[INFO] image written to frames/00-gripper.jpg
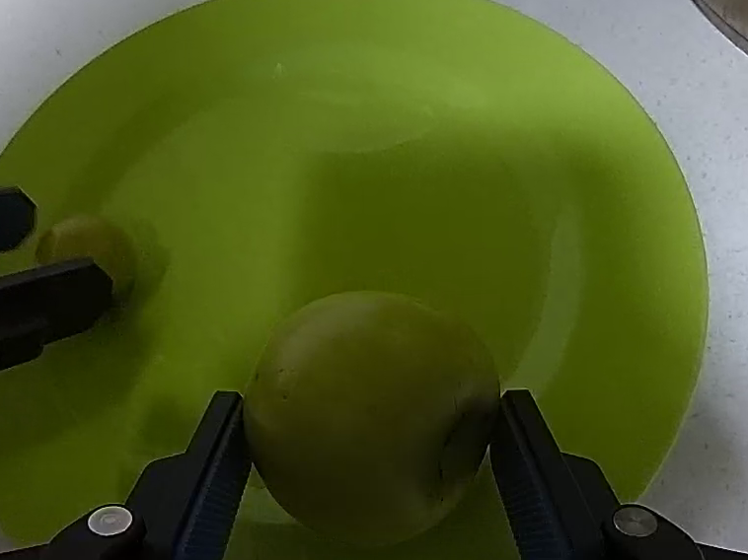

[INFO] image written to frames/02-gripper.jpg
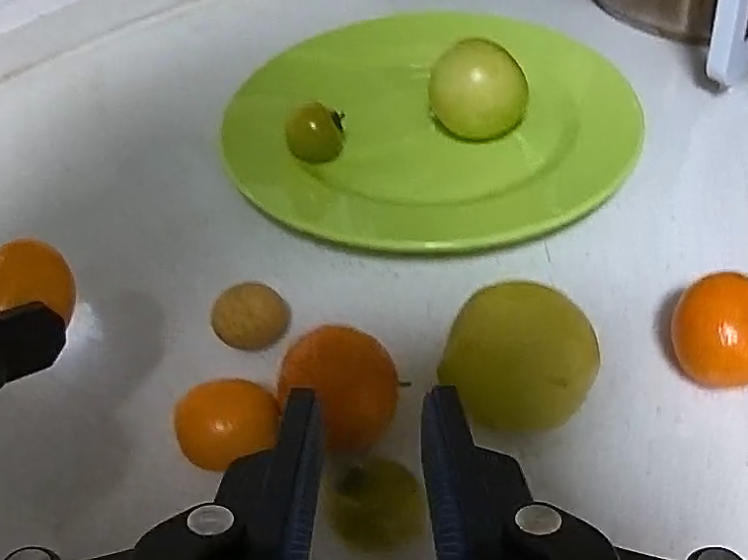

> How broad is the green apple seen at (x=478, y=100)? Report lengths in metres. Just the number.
0.049
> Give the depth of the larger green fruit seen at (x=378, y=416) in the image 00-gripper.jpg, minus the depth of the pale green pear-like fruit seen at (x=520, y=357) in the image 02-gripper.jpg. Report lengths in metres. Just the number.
-0.077
